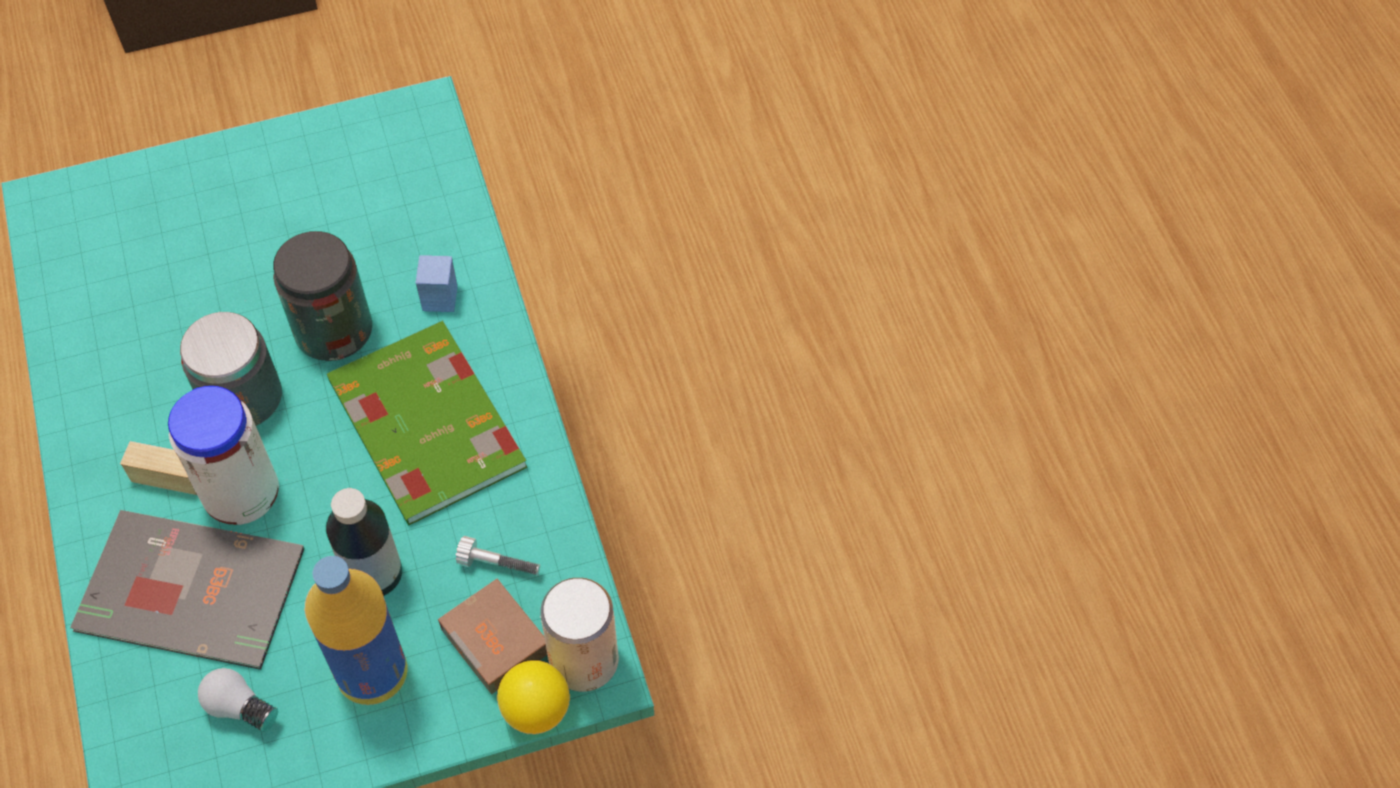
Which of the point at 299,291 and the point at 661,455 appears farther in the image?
the point at 661,455

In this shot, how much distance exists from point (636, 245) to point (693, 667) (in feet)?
2.319

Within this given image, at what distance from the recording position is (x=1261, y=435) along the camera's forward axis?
2.581 meters

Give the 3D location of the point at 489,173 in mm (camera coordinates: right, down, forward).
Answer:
(-336, -352, 2831)

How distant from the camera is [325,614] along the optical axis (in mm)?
1536

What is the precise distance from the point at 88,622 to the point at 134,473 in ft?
0.522

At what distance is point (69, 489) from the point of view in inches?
70.88

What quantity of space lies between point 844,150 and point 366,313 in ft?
3.906

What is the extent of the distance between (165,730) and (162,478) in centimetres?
26.0

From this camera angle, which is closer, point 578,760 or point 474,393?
point 474,393

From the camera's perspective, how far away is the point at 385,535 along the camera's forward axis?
5.462ft

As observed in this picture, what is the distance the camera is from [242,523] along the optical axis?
69.76 inches

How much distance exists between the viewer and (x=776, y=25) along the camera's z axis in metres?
2.993

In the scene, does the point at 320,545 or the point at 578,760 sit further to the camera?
the point at 578,760

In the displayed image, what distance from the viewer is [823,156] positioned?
2.848m

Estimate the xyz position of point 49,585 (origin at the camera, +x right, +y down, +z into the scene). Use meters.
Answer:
(-0.902, 0.266, 2.459)

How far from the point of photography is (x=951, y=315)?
2689 millimetres
